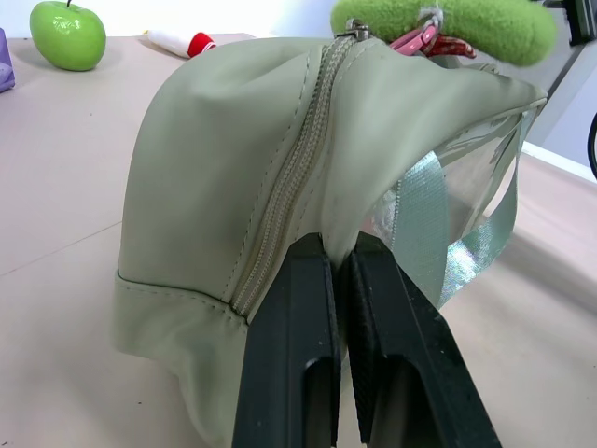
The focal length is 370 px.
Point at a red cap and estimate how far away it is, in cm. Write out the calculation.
Location: (198, 43)
Endpoints: (188, 48), (210, 38)
Apparent size = √((210 - 188)² + (48 - 38)²) = 24 px
True size ≈ 3.9 cm
Depth = focal length × true size / apparent size = 370 × 3.9 / 24 = 60.1 cm
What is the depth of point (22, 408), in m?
0.154
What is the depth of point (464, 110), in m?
0.109
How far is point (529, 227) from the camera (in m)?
0.427
